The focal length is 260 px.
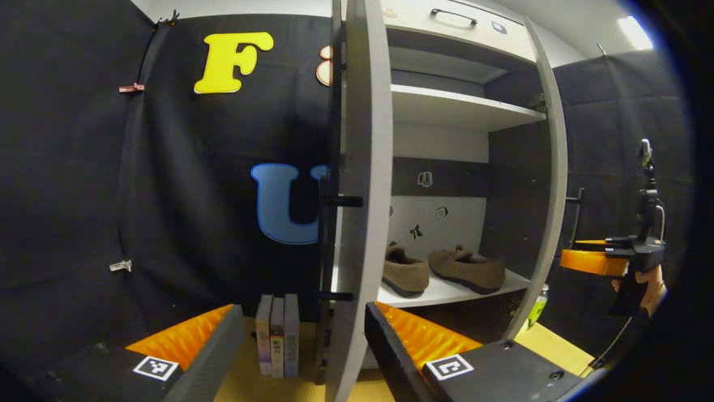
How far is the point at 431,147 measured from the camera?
2.419 ft

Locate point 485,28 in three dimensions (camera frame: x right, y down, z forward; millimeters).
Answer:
(355, -465, 449)

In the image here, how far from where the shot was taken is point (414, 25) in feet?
1.42

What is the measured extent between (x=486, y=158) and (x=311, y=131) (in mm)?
631

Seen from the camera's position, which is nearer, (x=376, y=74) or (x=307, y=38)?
(x=376, y=74)

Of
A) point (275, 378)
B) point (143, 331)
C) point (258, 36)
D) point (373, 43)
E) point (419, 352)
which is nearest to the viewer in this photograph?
point (419, 352)

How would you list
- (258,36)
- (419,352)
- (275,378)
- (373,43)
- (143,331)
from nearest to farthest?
(419,352)
(373,43)
(275,378)
(143,331)
(258,36)

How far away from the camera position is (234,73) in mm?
784

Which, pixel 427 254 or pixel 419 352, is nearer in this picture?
pixel 419 352

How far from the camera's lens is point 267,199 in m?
0.90

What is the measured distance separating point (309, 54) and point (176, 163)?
0.72m

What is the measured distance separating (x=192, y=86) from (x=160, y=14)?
1.745ft

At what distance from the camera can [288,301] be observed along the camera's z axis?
2.119 ft

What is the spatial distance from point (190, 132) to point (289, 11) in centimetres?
76.0

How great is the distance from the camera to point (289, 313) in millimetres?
579

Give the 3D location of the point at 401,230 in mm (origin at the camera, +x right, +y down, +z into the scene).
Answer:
(132, 98, 748)

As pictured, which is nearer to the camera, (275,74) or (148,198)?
(148,198)

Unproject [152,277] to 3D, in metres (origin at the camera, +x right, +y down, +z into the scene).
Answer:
(-0.746, 0.352, 0.713)

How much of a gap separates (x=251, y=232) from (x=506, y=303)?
0.88 metres

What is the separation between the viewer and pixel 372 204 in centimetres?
19.1

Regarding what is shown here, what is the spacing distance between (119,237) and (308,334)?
2.473ft

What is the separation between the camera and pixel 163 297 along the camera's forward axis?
0.74m

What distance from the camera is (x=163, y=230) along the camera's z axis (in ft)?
2.42
